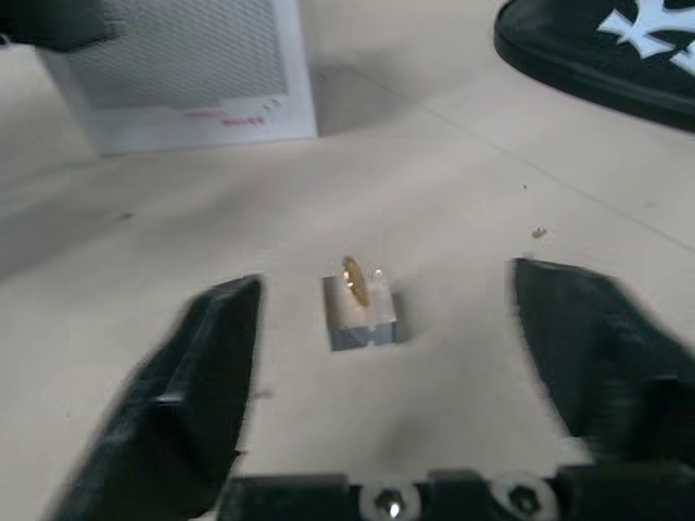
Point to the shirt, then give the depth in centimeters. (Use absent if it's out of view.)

absent

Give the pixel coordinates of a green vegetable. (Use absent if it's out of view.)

absent

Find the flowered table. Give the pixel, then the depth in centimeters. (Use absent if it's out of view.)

absent

Where in the image do you see the small pale block, and how far from the camera (in centimeters)? (Use absent if it's out of view.)

(355, 307), 18 cm

